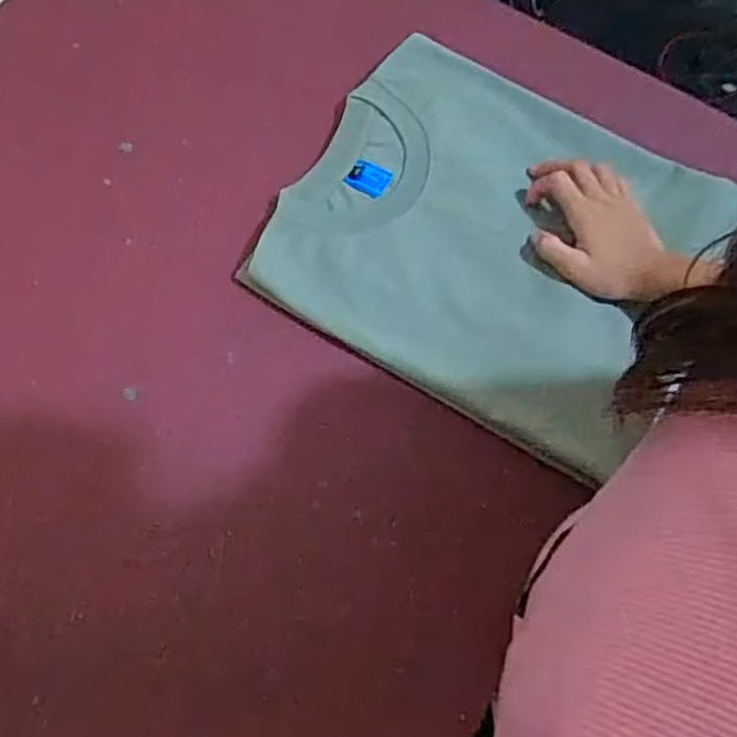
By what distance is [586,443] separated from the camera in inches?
20.03

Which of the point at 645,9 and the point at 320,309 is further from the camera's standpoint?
the point at 645,9

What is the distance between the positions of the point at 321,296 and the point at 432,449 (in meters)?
0.14

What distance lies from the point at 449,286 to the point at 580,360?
0.11 m

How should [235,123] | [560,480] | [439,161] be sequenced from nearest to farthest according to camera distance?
[560,480]
[439,161]
[235,123]

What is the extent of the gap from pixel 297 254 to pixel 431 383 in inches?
5.47

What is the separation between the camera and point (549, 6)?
157.2cm

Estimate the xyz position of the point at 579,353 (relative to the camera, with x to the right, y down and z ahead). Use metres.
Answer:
(0.151, -0.012, 0.541)

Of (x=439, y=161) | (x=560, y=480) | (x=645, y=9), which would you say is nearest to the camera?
(x=560, y=480)

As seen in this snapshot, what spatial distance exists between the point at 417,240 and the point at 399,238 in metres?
0.01

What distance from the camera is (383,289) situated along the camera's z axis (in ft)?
1.81

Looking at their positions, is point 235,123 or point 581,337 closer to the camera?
point 581,337

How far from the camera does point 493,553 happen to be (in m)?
0.53

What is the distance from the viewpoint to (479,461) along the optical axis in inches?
20.84

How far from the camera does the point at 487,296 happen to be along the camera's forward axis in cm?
55.9

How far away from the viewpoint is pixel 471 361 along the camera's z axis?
1.770ft

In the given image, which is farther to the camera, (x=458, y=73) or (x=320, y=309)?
(x=458, y=73)

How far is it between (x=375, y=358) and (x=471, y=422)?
0.268 ft

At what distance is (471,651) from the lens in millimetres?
519

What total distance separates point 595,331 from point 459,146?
0.598ft

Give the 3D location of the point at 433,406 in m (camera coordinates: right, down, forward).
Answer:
(0.046, 0.026, 0.533)

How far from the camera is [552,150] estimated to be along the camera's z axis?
23.49 inches

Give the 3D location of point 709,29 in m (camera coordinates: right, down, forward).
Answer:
(0.668, -0.667, 1.426)
